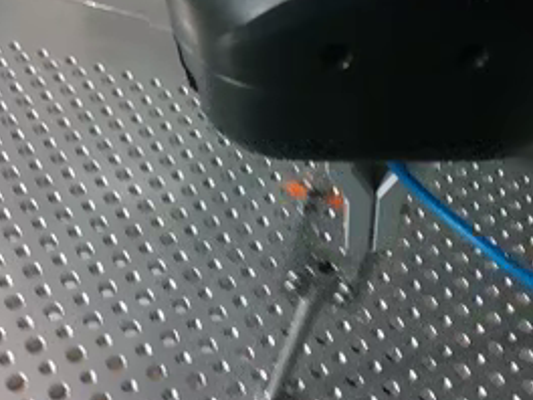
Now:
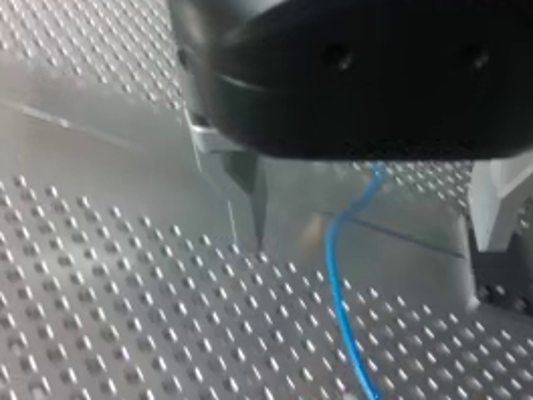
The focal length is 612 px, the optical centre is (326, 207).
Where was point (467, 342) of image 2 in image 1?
[486, 186]
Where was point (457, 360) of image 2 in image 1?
[475, 200]
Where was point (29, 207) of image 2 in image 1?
[80, 81]
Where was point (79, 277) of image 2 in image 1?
[127, 138]
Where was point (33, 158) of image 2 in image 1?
[79, 40]
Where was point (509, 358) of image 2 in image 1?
[527, 198]
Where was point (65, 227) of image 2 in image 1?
[112, 97]
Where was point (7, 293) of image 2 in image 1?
[66, 152]
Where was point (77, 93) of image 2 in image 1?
out of view
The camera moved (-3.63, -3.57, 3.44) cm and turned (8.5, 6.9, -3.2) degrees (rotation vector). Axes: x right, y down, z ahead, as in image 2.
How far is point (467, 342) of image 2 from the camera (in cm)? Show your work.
Match in image 1: (486, 186)
Lens distortion: small
Corrected for the turn = (486, 186) rotated by (-8.5, -6.9, 3.2) degrees = (408, 283)
Shift in x = 408 - 467 = -59 px
Pixels from centre = 408 - 326 = 82 px
Depth = (focal length * move right - pixels from centre * move ahead) / shift = (612 * (-3.63) - 82 * 3.44) / (-59) = (-2221.56 - 282.08) / (-59) = -2503.64 / (-59) = 42.4 cm
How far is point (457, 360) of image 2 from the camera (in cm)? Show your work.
Match in image 1: (475, 200)
Lens distortion: small
Corrected for the turn = (475, 200) rotated by (-8.5, -6.9, 3.2) degrees = (397, 297)
Shift in y = 297 - 360 = -63 px
Pixels from centre = 297 - 207 = 90 px
Depth = (focal length * move down - pixels from centre * move ahead) / shift = (612 * (-3.57) - 90 * 3.44) / (-63) = (-2184.84 - 309.6) / (-63) = -2494.44 / (-63) = 39.6 cm
